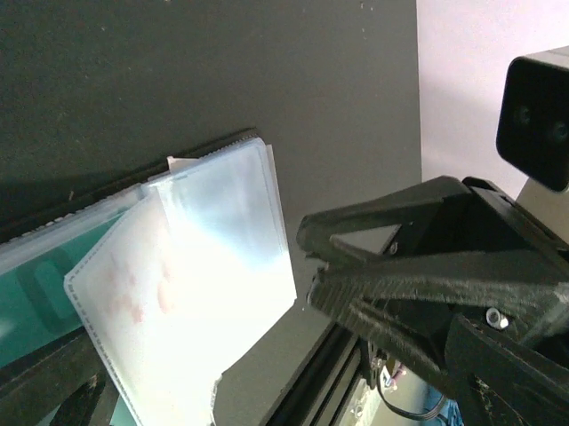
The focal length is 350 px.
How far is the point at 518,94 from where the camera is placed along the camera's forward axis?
134 mm

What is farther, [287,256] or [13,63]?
[287,256]

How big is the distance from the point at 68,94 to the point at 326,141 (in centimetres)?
18.8

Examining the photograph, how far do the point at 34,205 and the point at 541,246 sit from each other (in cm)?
17.0

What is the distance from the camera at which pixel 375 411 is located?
1.303 ft

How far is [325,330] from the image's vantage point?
0.286 meters

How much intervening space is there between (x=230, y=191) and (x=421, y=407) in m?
0.706

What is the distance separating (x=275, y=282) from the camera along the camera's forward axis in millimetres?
198

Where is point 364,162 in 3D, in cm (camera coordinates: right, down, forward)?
(7.8, -5.2, 34.4)

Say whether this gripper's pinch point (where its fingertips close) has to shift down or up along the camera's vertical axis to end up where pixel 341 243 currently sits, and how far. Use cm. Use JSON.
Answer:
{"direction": "up", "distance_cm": 2.0}

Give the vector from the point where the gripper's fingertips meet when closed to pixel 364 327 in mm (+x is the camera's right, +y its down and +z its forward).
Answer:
(29, 8, 33)

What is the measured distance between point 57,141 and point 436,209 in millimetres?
149

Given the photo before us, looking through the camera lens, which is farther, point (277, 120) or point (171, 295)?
point (277, 120)

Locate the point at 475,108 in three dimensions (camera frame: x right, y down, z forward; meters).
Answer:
(0.316, -0.179, 0.576)

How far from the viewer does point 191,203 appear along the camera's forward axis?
14.0 cm

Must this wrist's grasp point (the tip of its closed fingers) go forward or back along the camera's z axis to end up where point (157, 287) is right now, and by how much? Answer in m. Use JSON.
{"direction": "forward", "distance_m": 0.025}

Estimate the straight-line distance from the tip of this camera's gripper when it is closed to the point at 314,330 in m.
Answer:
0.177

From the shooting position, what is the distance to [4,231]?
0.094 metres

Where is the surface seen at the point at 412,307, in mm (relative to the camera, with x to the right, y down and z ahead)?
(53, 38, 145)

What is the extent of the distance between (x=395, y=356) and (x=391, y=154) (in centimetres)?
33.2

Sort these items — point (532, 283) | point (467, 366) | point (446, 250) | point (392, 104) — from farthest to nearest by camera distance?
point (392, 104)
point (446, 250)
point (532, 283)
point (467, 366)

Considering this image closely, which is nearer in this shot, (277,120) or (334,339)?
(277,120)

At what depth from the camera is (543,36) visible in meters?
0.505

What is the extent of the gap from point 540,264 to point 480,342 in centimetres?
5.9

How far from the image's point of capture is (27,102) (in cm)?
9.8

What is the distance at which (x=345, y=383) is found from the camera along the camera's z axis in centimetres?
31.8

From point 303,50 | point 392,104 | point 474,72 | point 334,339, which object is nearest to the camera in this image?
point 303,50
